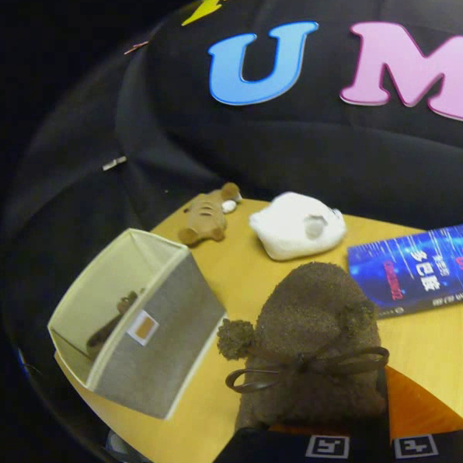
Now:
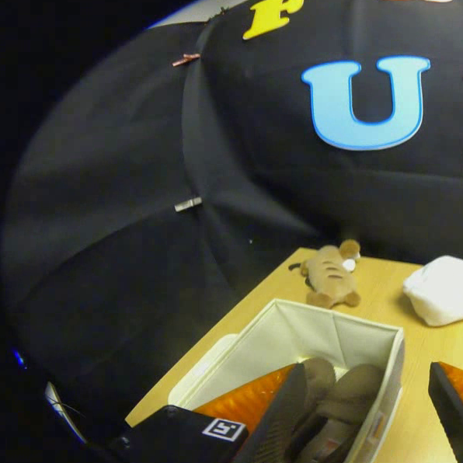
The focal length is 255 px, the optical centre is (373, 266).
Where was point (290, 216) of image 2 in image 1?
[200, 168]
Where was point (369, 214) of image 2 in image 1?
[254, 161]
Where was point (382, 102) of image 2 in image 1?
[267, 62]
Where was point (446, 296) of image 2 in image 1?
[280, 230]
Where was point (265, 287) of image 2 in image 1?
[160, 227]
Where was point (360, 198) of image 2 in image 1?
[246, 147]
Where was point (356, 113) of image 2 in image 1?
[244, 74]
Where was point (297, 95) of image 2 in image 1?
[203, 65]
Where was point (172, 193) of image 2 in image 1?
[104, 155]
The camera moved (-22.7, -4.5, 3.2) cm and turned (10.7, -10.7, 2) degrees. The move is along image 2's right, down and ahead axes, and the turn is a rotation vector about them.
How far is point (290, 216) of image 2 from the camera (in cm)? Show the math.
Same point in image 1: (200, 168)
Lens distortion: too large to triangulate
Depth ≈ 83.3 cm
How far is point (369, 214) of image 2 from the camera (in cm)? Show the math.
Same point in image 1: (254, 161)
Lens distortion: too large to triangulate
Depth ≈ 73.3 cm
